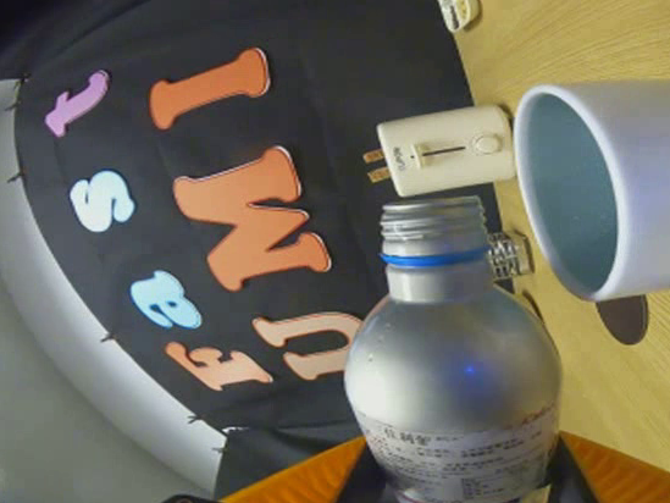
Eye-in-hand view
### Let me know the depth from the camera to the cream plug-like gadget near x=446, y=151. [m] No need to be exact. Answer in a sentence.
The cream plug-like gadget near x=446, y=151 appears at a camera distance of 0.46 m.

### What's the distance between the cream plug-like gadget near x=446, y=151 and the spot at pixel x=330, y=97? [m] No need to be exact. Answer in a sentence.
From the cream plug-like gadget near x=446, y=151 to the spot at pixel x=330, y=97 it is 0.40 m.

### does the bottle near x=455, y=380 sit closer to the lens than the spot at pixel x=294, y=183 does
Yes

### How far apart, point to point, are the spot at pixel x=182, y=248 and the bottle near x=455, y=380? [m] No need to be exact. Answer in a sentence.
The real-world distance between the spot at pixel x=182, y=248 and the bottle near x=455, y=380 is approximately 1.02 m.

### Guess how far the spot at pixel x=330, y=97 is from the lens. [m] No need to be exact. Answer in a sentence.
The camera sees the spot at pixel x=330, y=97 at a depth of 0.75 m.

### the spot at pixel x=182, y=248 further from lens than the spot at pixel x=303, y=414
No

